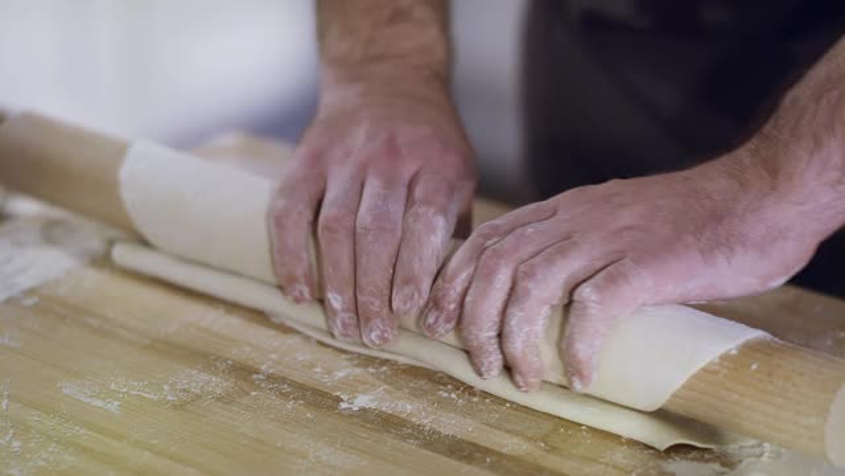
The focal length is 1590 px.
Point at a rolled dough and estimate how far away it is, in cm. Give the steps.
Pixel: (242, 247)
Endpoints: (120, 184), (712, 358)
Apparent size = sqrt((712 - 120)^2 + (358 - 184)^2) = 617 px
Actual size ≈ 36.0 cm
Distance = focal length * actual size / apparent size = 1590 * 36.0 / 617 = 92.8 cm
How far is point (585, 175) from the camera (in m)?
1.196
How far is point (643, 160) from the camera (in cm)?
114.4
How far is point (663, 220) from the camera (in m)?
0.828
